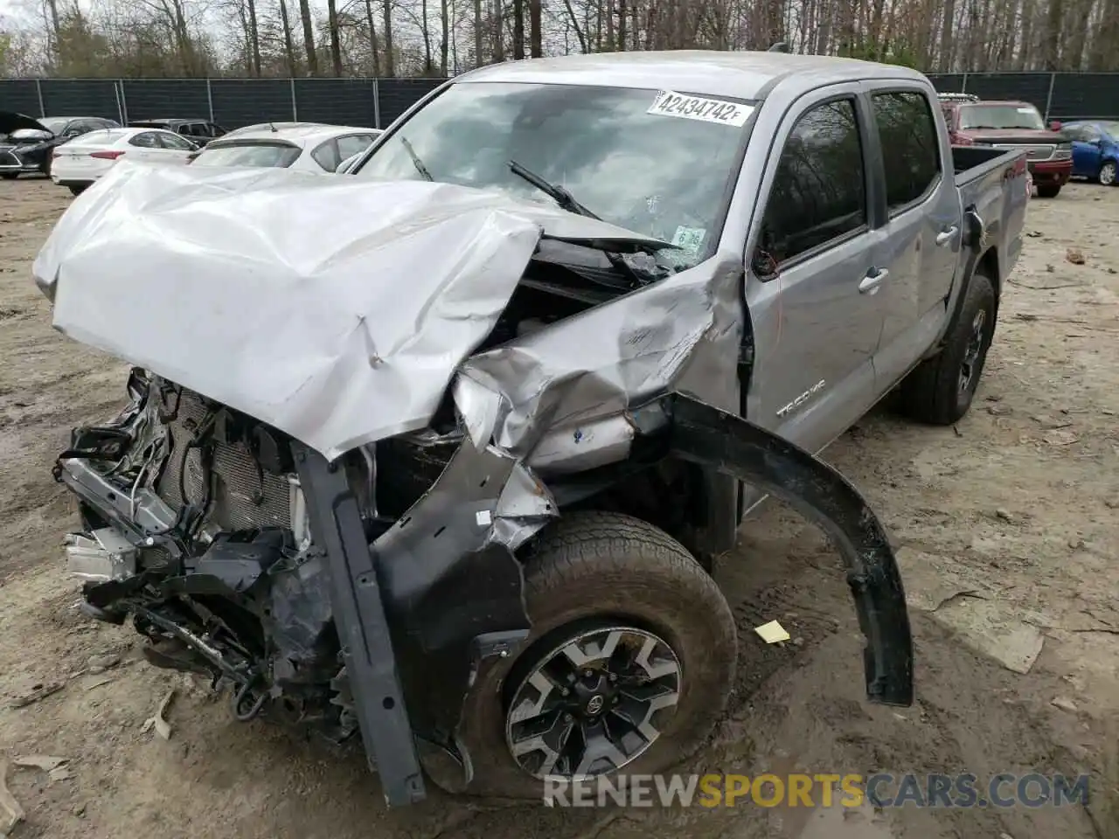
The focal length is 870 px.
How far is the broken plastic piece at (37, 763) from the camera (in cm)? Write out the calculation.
Endpoints: (14, 759), (64, 765)
Real size: about 15.2 cm
Apparent size = sqrt((64 - 14)^2 + (765 - 759)^2) = 50 px
Distance = focal length * real size / apparent size = 870 * 15.2 / 50 = 264.5 cm
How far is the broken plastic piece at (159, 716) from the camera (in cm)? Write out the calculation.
Endpoints: (173, 688), (157, 737)
Real size: about 16.3 cm
Apparent size = sqrt((173 - 157)^2 + (737 - 688)^2) = 52 px
Distance = focal length * real size / apparent size = 870 * 16.3 / 52 = 272.7 cm
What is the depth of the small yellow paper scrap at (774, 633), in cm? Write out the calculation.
Endpoints: (754, 630), (790, 637)
Real size: about 14.0 cm
Apparent size = sqrt((790 - 754)^2 + (637 - 630)^2) = 37 px
Distance = focal length * real size / apparent size = 870 * 14.0 / 37 = 329.2 cm
